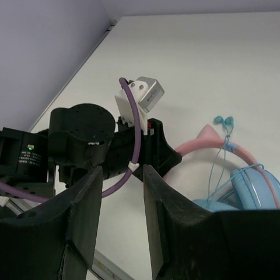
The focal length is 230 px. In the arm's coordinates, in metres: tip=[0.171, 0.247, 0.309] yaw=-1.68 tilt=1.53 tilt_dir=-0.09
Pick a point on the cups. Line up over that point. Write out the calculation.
Cups: pixel (258, 189)
Where the gripper would land: (199, 257)
Offset right in the picture ≈ 0.104 m
Offset up in the picture ≈ 0.064 m
Picture right, in the arm's axes = (cos(yaw), sin(yaw)) = (cos(-1.68), sin(-1.68)) = (-0.109, -0.994)
Picture up, in the arm's axes = (-sin(yaw), cos(yaw)) = (0.994, -0.109)
Move = offset right · picture right + offset up · picture up = 0.104 · (-0.109, -0.994) + 0.064 · (0.994, -0.109) = (0.052, -0.110) m
Target = tip + move = (0.171, 0.247) + (0.052, -0.110) = (0.223, 0.137) m
Distance to move = √(0.052² + (-0.110)²) = 0.122 m
Lined up before the move (within 0.02 m)? 0.122 ≥ 0.02, so no
